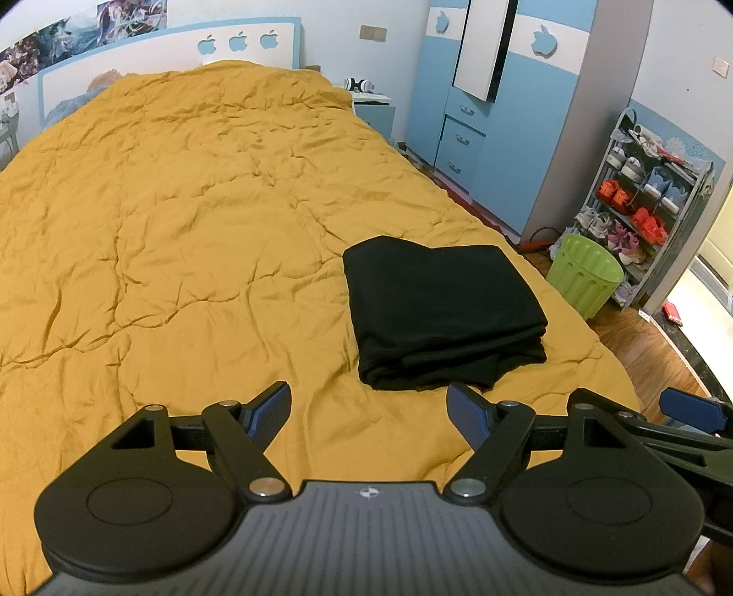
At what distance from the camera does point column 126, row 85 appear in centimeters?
around 99.7cm
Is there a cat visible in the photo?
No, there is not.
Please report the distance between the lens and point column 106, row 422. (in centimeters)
around 25.5cm
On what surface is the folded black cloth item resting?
It is resting on a bed covered with a mustard-yellow quilt.
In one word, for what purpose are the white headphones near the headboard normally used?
Listening
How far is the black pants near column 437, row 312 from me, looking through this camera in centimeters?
around 35.8cm
